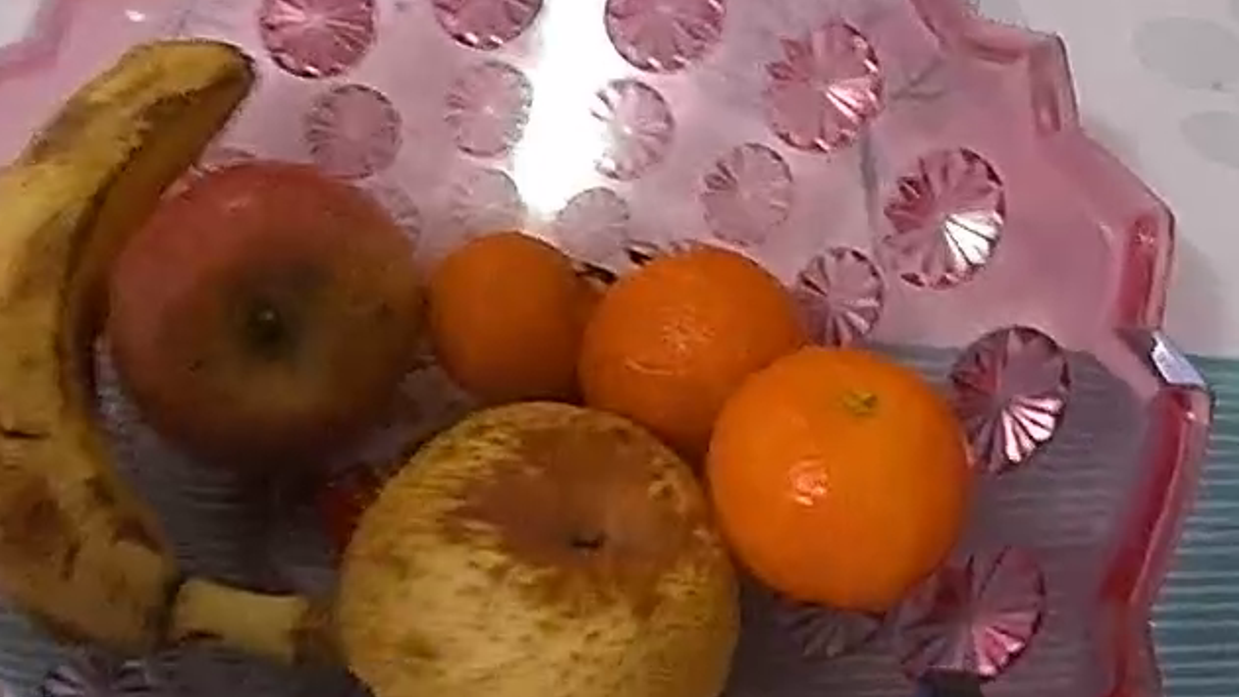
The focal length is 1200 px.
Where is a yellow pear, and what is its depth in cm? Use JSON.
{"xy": [537, 621], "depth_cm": 17.2}
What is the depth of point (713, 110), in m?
0.27
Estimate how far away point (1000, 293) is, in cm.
22.2
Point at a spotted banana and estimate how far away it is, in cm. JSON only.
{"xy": [42, 330], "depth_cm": 21.8}
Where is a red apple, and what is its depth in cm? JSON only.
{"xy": [262, 307], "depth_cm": 21.9}
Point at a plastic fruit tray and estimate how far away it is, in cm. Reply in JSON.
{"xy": [1047, 132], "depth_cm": 21.9}
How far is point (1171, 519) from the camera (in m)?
0.17
